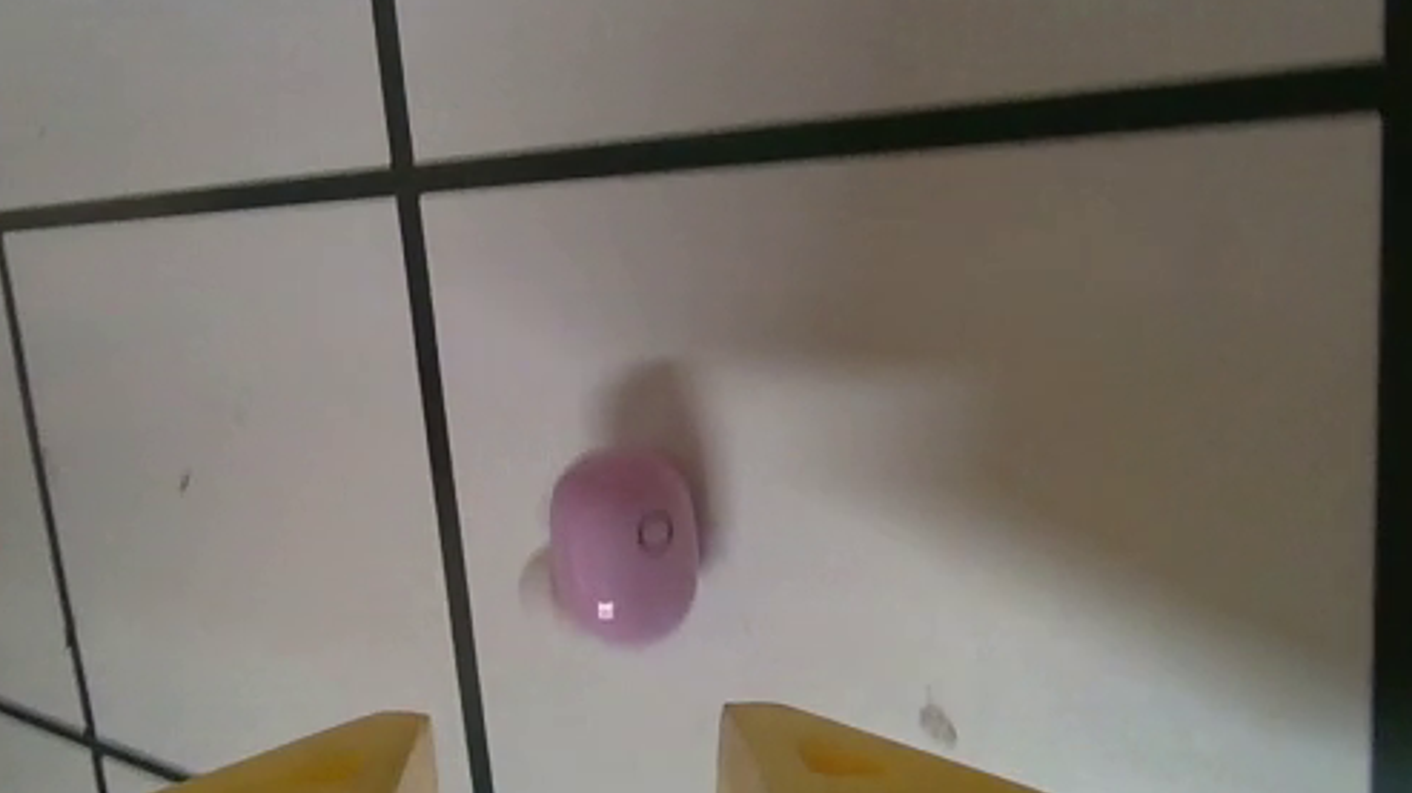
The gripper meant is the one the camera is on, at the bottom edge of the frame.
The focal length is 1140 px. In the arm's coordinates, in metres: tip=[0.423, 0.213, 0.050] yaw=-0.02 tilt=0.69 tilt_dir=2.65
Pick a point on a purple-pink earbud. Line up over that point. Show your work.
Purple-pink earbud: at (628, 548)
Where the gripper would land: (772, 619)
Gap right in the picture ≈ -0.009 m
Gap up in the picture ≈ 0.011 m
Picture right, in the arm's axes = (cos(yaw), sin(yaw)) = (cos(-0.02), sin(-0.02)) = (1.000, -0.020)
Picture up, in the arm's axes = (-sin(yaw), cos(yaw)) = (0.020, 1.000)
Move = gap right × picture right + gap up × picture up = -0.009 × (1.000, -0.020) + 0.011 × (0.020, 1.000) = (-0.009, 0.011) m
Target = tip + move = (0.423, 0.213) + (-0.009, 0.011) = (0.414, 0.224) m
Length of the move = √((-0.009)² + 0.011²) = 0.014 m
Already lined up (within 0.02 m)? 0.014 < 0.02, so yes
